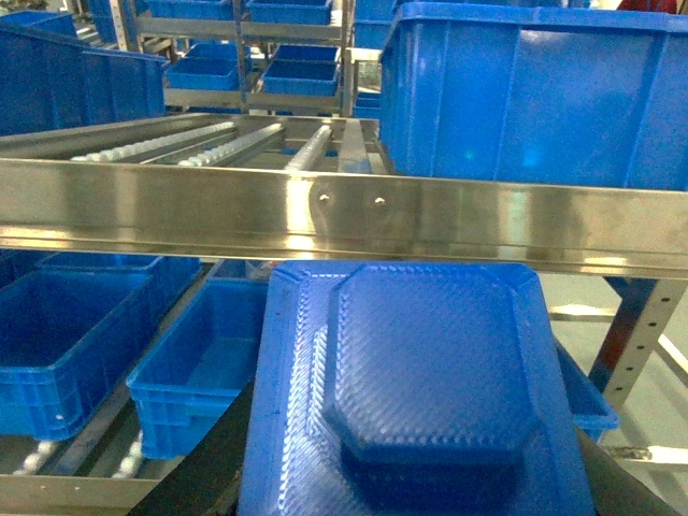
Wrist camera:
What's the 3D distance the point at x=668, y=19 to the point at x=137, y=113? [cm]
108.6
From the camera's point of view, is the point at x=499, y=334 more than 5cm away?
Yes
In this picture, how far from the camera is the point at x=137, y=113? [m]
1.077
